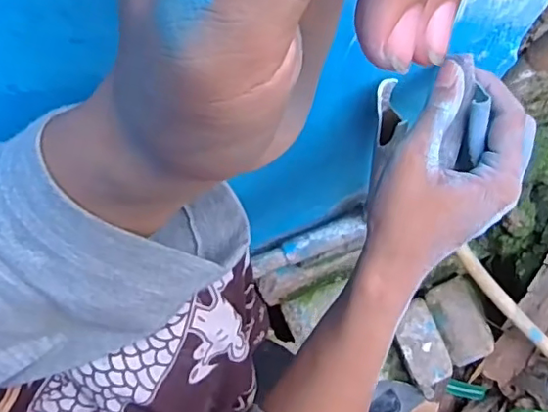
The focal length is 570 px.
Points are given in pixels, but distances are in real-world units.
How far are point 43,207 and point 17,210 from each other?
12 millimetres

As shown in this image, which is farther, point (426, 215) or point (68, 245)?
point (426, 215)

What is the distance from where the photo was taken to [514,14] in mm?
302

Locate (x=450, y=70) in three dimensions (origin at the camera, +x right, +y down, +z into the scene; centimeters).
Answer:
(10.2, -7.8, 31.6)

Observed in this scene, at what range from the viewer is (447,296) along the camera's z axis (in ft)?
2.30

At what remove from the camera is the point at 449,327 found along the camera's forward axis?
698 millimetres

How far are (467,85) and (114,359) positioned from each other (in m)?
0.23

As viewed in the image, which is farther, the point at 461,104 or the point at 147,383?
the point at 461,104

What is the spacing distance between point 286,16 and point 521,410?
0.78 metres

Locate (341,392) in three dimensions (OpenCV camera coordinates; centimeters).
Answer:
(4.1, 11.1, 33.8)

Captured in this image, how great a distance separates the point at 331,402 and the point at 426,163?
15.3cm

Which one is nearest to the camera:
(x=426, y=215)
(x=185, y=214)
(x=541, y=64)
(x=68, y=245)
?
(x=68, y=245)

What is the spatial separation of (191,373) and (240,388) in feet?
0.20

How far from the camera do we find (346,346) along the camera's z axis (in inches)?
13.05

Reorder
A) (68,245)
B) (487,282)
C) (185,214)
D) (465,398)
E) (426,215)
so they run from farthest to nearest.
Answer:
1. (465,398)
2. (487,282)
3. (426,215)
4. (185,214)
5. (68,245)

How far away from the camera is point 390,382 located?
2.327ft

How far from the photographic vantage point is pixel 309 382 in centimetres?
34.9

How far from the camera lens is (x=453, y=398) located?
2.621 feet

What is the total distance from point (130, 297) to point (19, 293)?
37mm

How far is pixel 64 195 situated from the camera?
17.8 cm

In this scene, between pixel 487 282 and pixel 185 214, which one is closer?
pixel 185 214

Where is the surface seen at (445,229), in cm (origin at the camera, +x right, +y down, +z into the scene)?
(9.7, 1.3, 30.9)

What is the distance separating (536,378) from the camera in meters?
0.68
